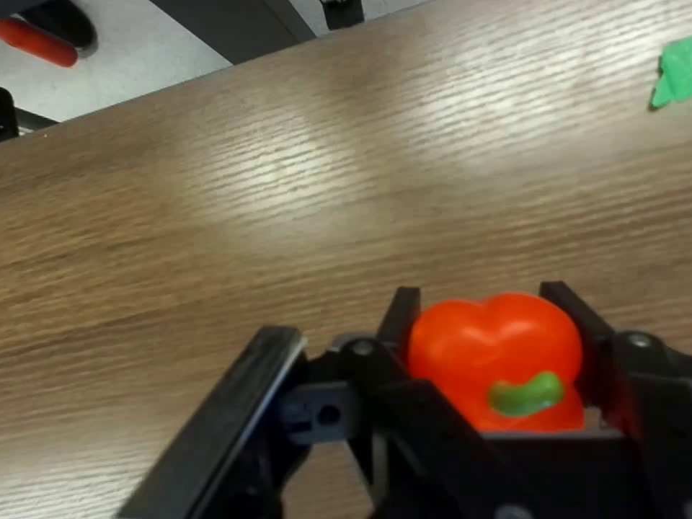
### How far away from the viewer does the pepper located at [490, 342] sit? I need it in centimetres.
About 12.9 centimetres.

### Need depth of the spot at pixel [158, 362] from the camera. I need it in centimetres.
About 28.9 centimetres.

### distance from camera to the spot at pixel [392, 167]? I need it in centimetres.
About 25.4 centimetres.

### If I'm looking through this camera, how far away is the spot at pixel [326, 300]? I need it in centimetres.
About 26.4 centimetres.

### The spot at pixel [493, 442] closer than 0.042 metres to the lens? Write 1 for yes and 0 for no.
0

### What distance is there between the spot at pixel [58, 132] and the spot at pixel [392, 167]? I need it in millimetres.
About 186 millimetres.

